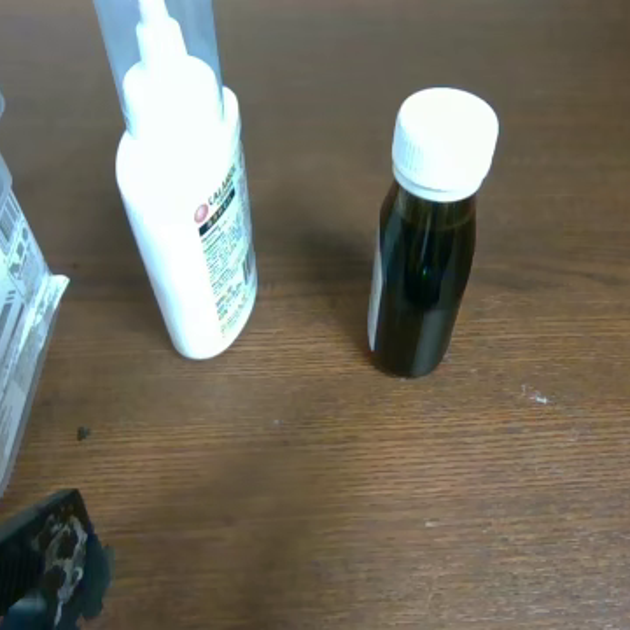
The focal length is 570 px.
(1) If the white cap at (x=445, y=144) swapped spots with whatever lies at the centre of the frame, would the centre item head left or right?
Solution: Right
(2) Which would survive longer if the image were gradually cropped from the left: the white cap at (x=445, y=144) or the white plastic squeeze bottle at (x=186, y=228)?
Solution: The white cap
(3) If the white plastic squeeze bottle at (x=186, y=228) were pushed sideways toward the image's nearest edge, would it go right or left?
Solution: Left
